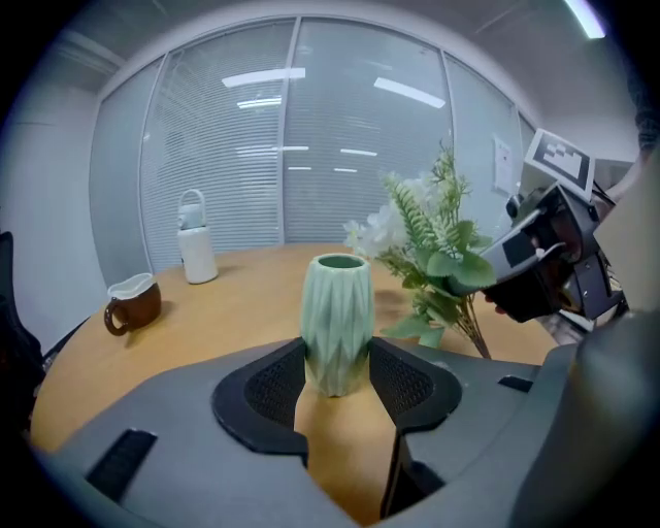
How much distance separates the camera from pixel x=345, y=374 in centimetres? ~9.8 centimetres
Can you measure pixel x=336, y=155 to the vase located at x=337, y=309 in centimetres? ~87.2 centimetres
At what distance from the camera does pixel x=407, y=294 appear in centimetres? ~30.3 centimetres
